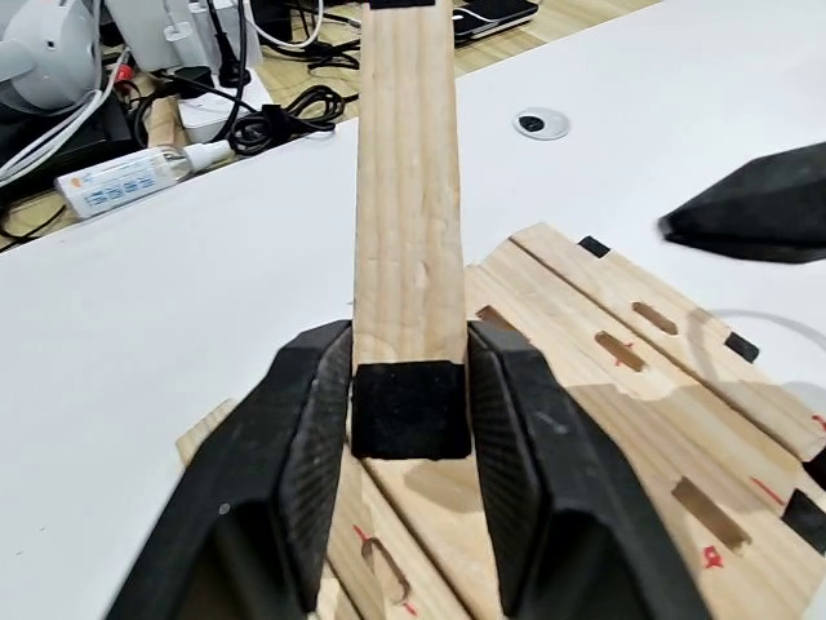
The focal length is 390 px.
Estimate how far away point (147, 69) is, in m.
0.422
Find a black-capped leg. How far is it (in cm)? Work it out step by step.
Position in the image: (407, 193)
Edges: (356, 229), (460, 229)
Span in pixels = 460 − 356 = 104 px
Real span ≈ 2.8 cm
Depth = focal length × real span / span in pixels = 390 × 2.8 / 104 = 10.5 cm
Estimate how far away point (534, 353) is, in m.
0.076
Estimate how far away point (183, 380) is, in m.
0.252
